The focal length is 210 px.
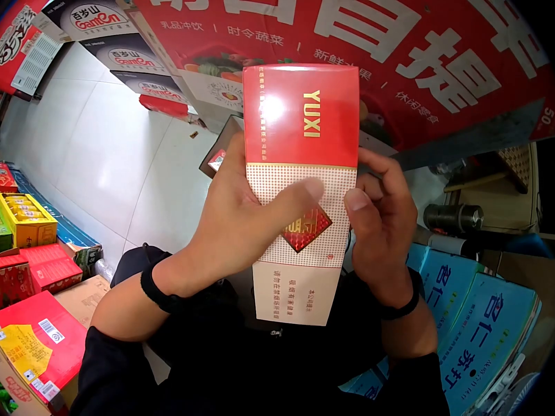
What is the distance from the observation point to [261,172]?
0.549ft

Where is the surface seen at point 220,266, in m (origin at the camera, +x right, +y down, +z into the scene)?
(-0.046, 0.047, 0.163)

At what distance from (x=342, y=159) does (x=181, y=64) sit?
12.47 inches

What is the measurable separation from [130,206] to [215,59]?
675 mm

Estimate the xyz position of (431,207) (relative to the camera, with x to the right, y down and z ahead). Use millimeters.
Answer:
(651, -2, 729)

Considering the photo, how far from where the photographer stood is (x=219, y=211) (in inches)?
6.40

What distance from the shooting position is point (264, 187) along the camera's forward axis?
0.171 m

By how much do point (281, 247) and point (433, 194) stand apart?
943mm

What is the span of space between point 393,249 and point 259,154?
0.448 feet

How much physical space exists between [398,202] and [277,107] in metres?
0.124

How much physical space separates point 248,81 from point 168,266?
0.175 m

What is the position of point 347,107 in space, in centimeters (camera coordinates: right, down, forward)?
(5.2, -7.2, 13.6)

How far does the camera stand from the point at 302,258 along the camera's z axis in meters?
0.193

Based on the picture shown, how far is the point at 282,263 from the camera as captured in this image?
0.199 m

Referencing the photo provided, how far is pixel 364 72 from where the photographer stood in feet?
0.585

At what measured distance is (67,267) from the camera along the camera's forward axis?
424 millimetres

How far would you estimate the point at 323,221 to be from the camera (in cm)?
17.3

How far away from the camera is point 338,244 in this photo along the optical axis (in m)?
0.181
